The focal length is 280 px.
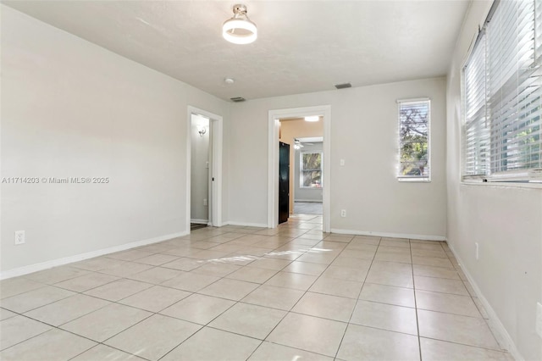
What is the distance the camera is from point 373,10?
2613 millimetres

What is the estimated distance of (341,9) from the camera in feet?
8.52

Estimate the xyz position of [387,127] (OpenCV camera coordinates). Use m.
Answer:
(1.88, -0.86, 4.59)

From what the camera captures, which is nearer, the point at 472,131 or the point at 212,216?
the point at 472,131

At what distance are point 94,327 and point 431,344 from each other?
1.98 meters

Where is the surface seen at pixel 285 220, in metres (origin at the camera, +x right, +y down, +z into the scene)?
(0.33, 0.89, 6.27)

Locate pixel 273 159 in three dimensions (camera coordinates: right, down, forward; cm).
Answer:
(4, -40, 542)

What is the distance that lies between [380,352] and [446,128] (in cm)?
370

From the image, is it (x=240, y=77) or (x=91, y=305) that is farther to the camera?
(x=240, y=77)

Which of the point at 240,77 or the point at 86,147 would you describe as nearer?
the point at 86,147

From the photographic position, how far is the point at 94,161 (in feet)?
10.8

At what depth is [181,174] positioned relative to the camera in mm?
4551

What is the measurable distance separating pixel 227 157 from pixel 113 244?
275 cm

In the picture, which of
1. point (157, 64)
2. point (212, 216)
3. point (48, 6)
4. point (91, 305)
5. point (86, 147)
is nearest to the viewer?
point (91, 305)

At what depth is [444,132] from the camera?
4246 millimetres

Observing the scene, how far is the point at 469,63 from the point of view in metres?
2.67

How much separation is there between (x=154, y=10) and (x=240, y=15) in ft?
2.68

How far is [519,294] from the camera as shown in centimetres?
143

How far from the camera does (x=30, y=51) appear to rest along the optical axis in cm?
275

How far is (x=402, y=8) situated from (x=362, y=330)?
270 cm

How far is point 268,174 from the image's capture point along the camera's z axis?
17.8 ft

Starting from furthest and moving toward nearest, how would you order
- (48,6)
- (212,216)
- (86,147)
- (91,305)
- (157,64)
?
1. (212,216)
2. (157,64)
3. (86,147)
4. (48,6)
5. (91,305)

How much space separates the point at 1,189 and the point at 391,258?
3999 millimetres
